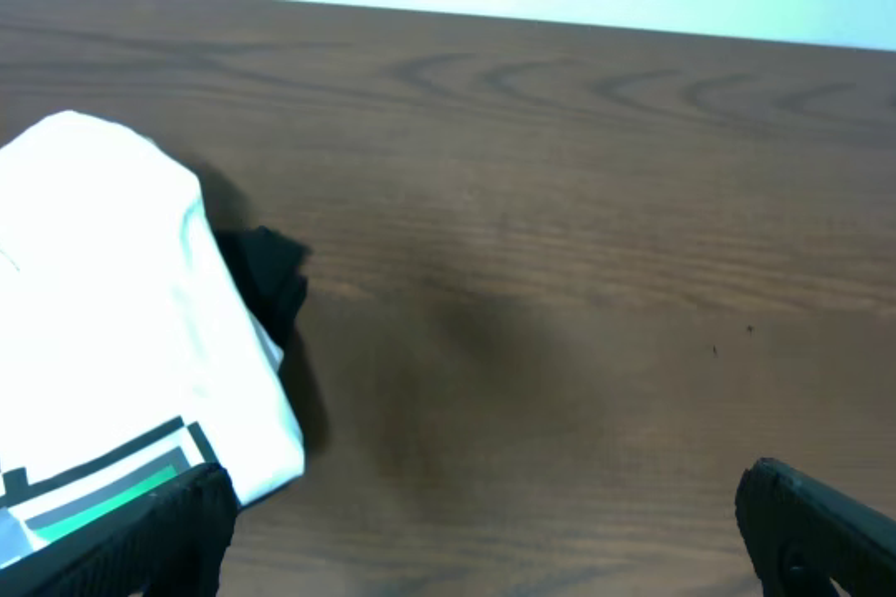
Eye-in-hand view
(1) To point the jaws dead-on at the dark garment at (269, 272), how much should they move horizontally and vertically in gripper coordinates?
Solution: To center the dark garment at (269, 272) on the tool axis, the gripper moves 15.3 cm to the left and 7.7 cm down.
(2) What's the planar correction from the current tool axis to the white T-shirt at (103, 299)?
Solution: Move the gripper 20.1 cm to the left and 5.1 cm down.
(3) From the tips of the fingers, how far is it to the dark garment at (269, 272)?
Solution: 32.5 cm from the fingertips.
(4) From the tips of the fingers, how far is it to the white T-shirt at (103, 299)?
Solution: 27.4 cm from the fingertips.
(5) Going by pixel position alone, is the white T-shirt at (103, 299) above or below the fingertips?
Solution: The white T-shirt at (103, 299) appears above the fingertips in the picture.
